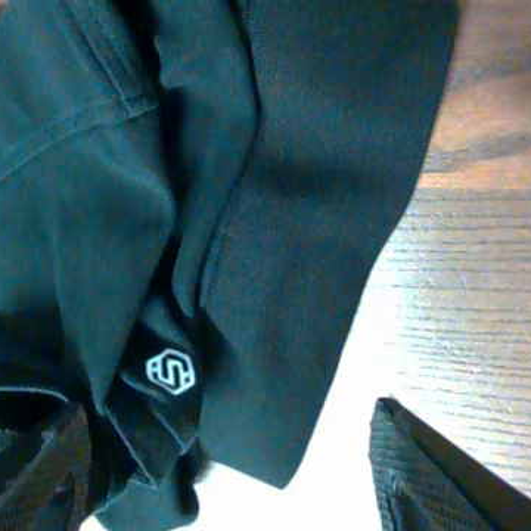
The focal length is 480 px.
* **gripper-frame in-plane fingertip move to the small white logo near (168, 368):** left 2.2 centimeters and down 4.1 centimeters
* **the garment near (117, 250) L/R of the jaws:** left
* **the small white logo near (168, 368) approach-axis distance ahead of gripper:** 7.8 centimeters
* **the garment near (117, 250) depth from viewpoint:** 18.3 centimeters
